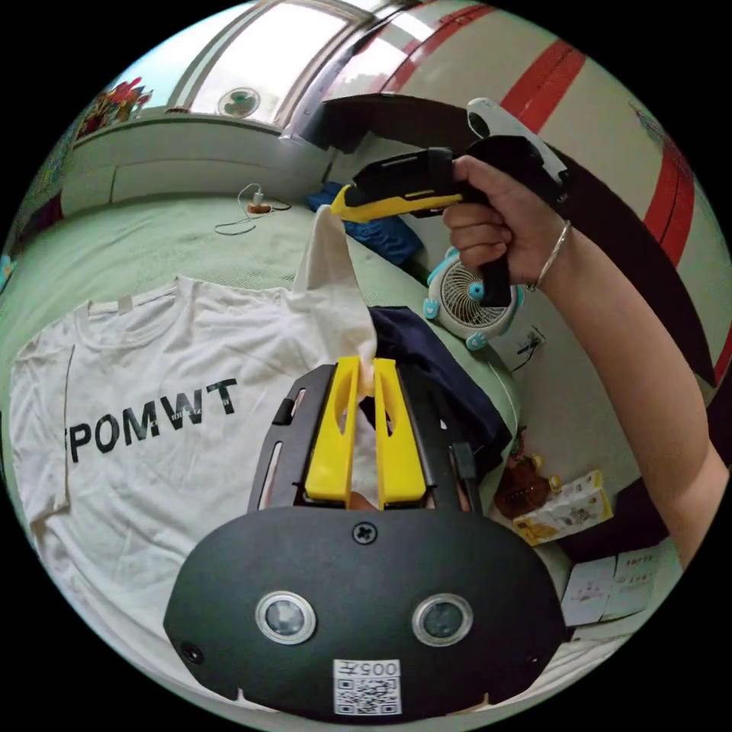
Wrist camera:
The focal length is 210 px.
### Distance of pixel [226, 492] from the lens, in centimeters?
approx. 16.4 cm

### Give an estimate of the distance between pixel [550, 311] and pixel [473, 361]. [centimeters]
approx. 50.9 cm

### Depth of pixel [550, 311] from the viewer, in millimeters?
approx. 694 mm

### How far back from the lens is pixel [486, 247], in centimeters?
approx. 14.4 cm

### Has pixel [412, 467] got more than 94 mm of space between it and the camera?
no

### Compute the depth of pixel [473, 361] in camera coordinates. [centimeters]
approx. 61.8 cm

